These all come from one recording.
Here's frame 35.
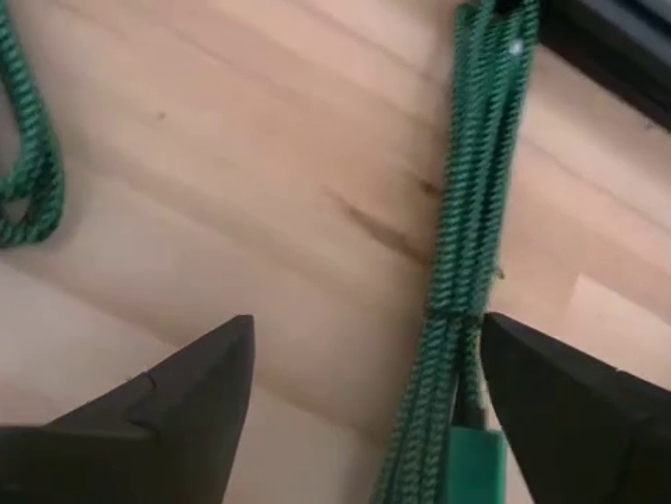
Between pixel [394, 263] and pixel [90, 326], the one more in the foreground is pixel [90, 326].
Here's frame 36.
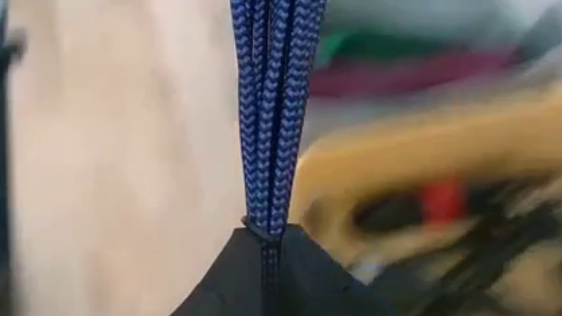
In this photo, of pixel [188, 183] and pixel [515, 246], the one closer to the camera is pixel [515, 246].
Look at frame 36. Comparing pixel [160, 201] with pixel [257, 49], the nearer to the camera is pixel [257, 49].
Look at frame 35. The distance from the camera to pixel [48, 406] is 10 centimeters.
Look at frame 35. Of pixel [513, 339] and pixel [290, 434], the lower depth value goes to pixel [513, 339].
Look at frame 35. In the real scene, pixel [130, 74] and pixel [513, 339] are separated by 11 centimeters, point to point.
